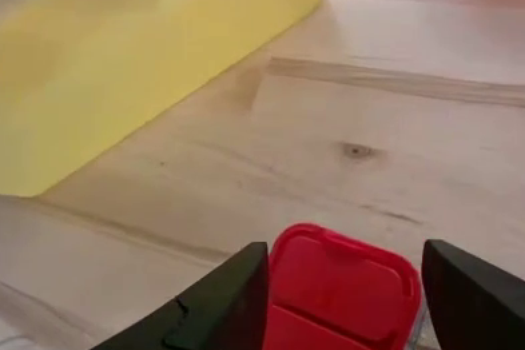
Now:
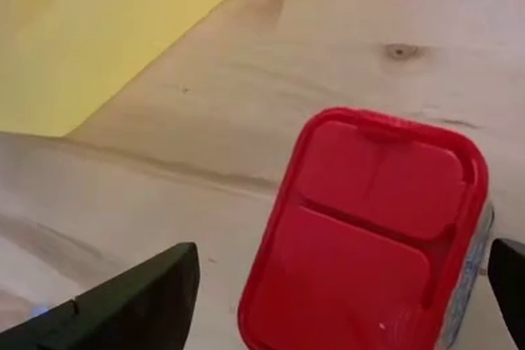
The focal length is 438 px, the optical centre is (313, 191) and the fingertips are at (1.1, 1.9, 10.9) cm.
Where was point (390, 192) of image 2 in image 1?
[347, 300]
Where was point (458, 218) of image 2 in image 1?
[398, 325]
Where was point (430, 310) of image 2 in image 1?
out of view
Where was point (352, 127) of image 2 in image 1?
[317, 243]
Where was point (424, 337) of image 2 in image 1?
out of view
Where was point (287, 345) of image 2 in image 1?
out of view
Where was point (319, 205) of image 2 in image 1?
[292, 306]
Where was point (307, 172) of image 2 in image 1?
[281, 278]
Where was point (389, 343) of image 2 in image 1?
out of view
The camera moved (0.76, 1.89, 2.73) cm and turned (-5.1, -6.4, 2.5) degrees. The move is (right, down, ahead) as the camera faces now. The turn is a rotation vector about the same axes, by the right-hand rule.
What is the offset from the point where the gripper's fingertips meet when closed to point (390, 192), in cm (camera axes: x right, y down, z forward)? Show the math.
Match in image 1: (347, 300)
Lens distortion: small
With the camera's turn undone = (347, 300) rotated by (5.1, 6.4, -2.5) degrees = (400, 258)
Disparity in y = 258 − 192 = 66 px
Pixels from centre = 258 − 191 = 67 px
Depth = (focal length × move down − pixels from centre × move ahead) ÷ disparity = (438 × 1.89 − 67 × 2.73) ÷ 66 = (827.82 − 182.91) ÷ 66 = 644.91 ÷ 66 = 9.8 cm
Right of the camera = (x − centre x) × depth ÷ focal length = (390 − 313) × 9.8 ÷ 438 = 1.7 cm
Down from the camera = (y − centre y) × depth ÷ focal length = (192 − 191) × 9.8 ÷ 438 = 0.0 cm
Offset = (right, down, depth) − fingertips = (1.7, 0.0, 9.8) − (1.1, 1.9, 10.9) = (0.6, -1.9, -1.1) cm
Between the fingers? no
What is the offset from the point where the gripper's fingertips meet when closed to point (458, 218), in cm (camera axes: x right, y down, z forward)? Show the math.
Match in image 1: (398, 325)
Lens distortion: small
With the camera's turn undone = (398, 325) rotated by (5.1, 6.4, -2.5) degrees = (453, 282)
Disparity in y = 282 − 218 = 64 px
Pixels from centre = 282 − 191 = 91 px
Depth = (focal length × move down − pixels from centre × move ahead) ÷ disparity = (438 × 1.89 − 91 × 2.73) ÷ 64 = (827.82 − 248.43) ÷ 64 = 579.39 ÷ 64 = 9.1 cm
Right of the camera = (x − centre x) × depth ÷ focal length = (458 − 313) × 9.1 ÷ 438 = 3.0 cm
Down from the camera = (y − centre y) × depth ÷ focal length = (218 − 191) × 9.1 ÷ 438 = 0.6 cm
Offset = (right, down, depth) − fingertips = (3.0, 0.6, 9.1) − (1.1, 1.9, 10.9) = (1.9, -1.3, -1.8) cm
Between the fingers? no
